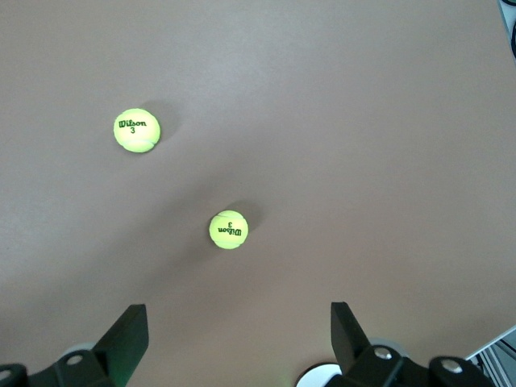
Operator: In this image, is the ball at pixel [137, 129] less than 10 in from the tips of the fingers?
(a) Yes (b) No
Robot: (b) No
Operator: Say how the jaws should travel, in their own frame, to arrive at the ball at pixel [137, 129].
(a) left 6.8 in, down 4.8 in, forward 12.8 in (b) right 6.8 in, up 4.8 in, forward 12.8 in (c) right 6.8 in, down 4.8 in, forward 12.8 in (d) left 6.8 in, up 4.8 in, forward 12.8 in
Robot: (d) left 6.8 in, up 4.8 in, forward 12.8 in
